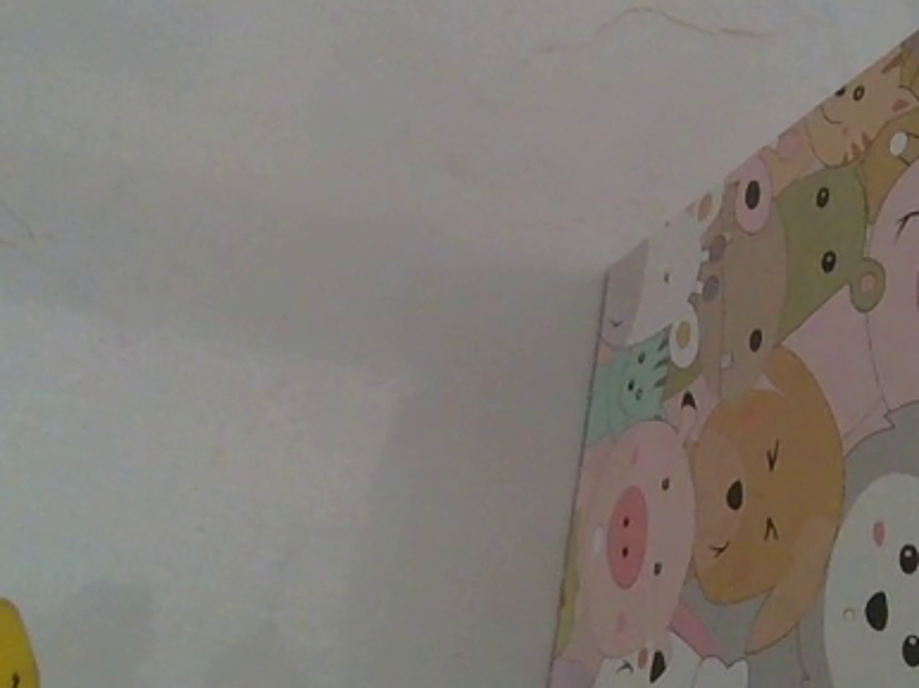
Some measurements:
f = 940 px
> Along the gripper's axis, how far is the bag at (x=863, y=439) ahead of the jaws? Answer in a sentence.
That'd be 7.8 cm.
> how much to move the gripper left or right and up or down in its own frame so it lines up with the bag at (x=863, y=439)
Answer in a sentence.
Move 7.0 cm right and 2.9 cm down.
